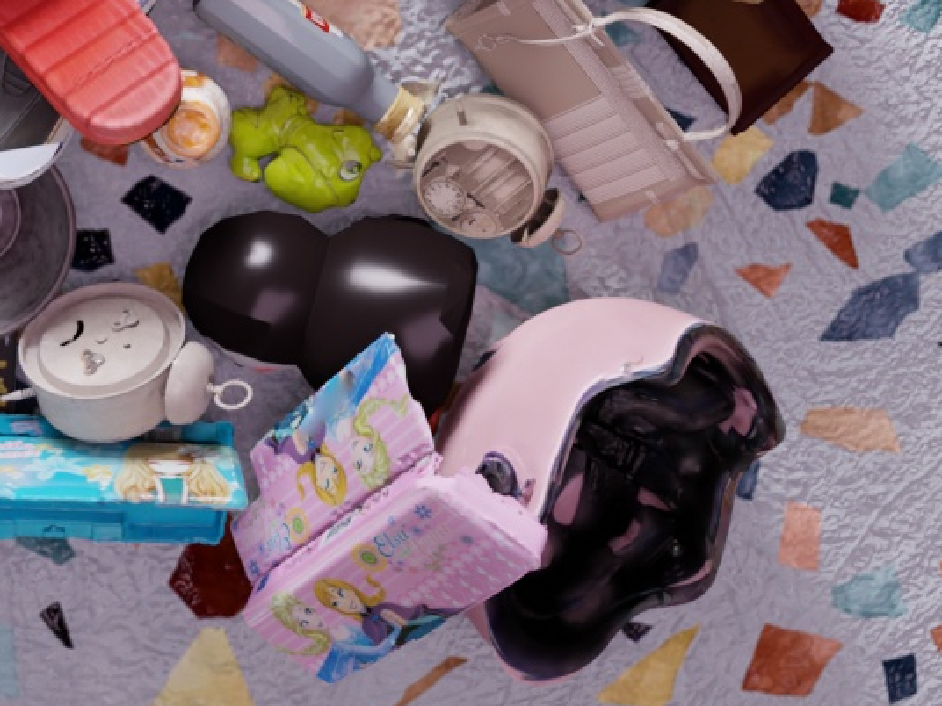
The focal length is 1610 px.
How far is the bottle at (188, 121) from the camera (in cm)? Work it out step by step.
Opposite edges: (213, 80), (167, 164)
Real size ≈ 6.1 cm
Apparent size = √((213 - 167)² + (164 - 80)²) = 96 px
Distance from the camera = focal length · real size / apparent size = 1610 · 6.1 / 96 = 102.3 cm
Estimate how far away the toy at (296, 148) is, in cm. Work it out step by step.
Opposite edges: (233, 112), (362, 183)
Real size ≈ 9.8 cm
Apparent size = √((362 - 233)² + (183 - 112)²) = 147 px
Distance from the camera = focal length · real size / apparent size = 1610 · 9.8 / 147 = 107.3 cm
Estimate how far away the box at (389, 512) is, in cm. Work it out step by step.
Opposite edges: (269, 642), (482, 476)
Real size ≈ 16.3 cm
Apparent size = √((482 - 269)² + (642 - 476)²) = 270 px
Distance from the camera = focal length · real size / apparent size = 1610 · 16.3 / 270 = 97.2 cm
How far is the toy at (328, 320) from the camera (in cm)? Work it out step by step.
Opposite edges: (188, 261), (470, 324)
Real size ≈ 18.5 cm
Apparent size = √((470 - 188)² + (324 - 261)²) = 289 px
Distance from the camera = focal length · real size / apparent size = 1610 · 18.5 / 289 = 103.1 cm
